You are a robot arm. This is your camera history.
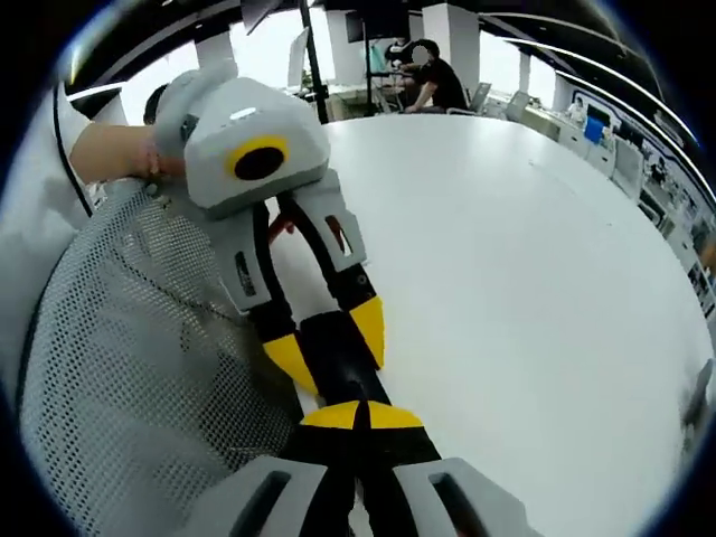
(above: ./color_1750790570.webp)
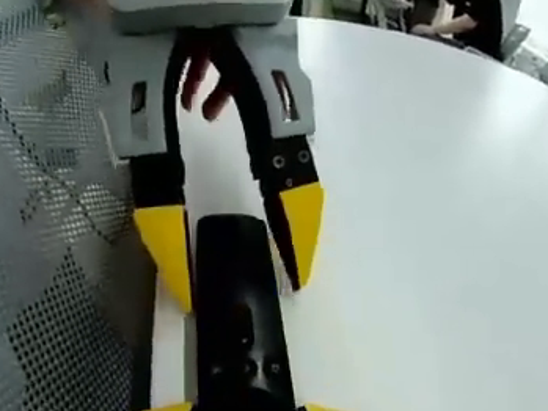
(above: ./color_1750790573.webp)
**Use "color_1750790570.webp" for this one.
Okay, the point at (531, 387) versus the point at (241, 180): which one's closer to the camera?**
the point at (241, 180)

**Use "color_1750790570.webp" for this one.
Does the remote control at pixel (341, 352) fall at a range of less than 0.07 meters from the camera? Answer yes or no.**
no

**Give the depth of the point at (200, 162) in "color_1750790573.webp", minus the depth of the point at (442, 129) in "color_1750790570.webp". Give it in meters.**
-0.274 meters

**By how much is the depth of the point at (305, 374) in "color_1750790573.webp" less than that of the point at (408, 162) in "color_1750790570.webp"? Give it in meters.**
0.224 meters

